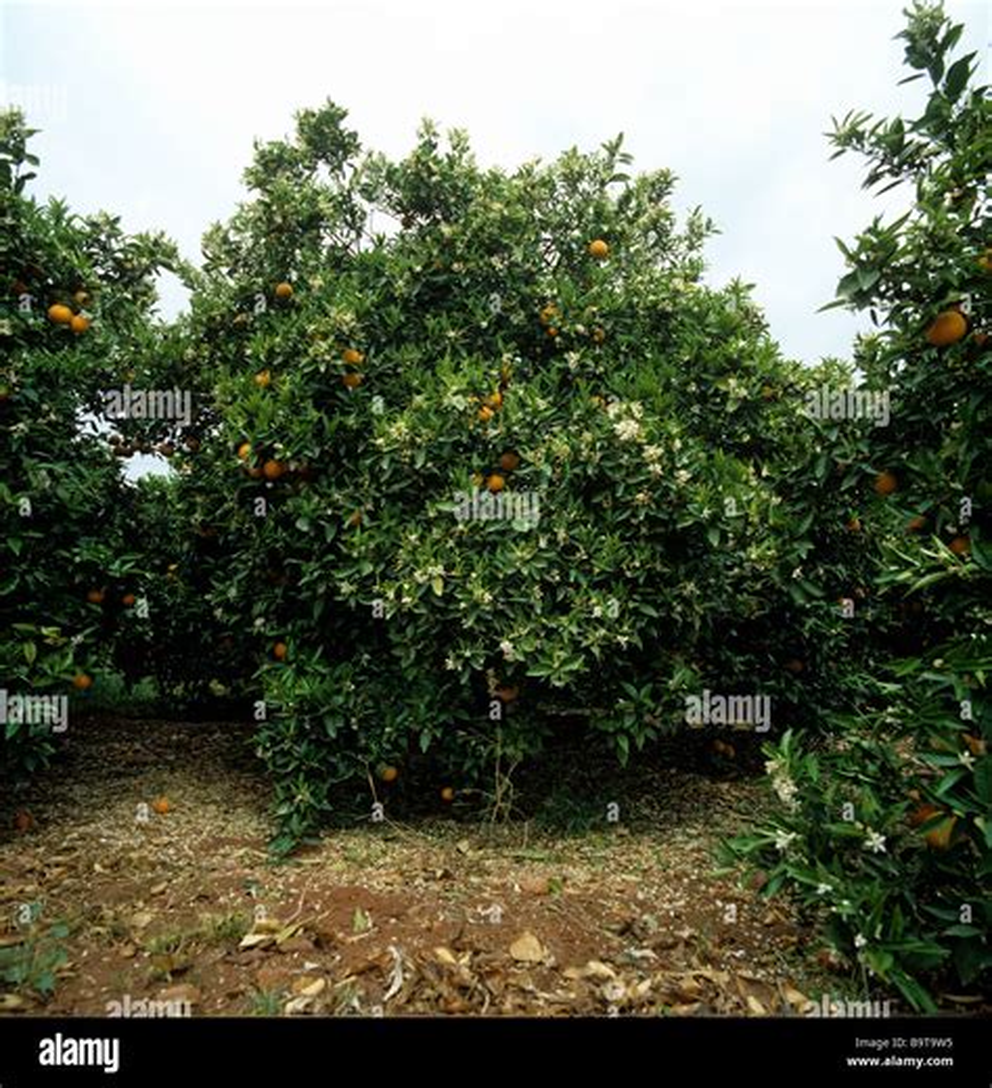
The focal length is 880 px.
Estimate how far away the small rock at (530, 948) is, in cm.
333.6
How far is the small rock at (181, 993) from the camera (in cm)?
310.5
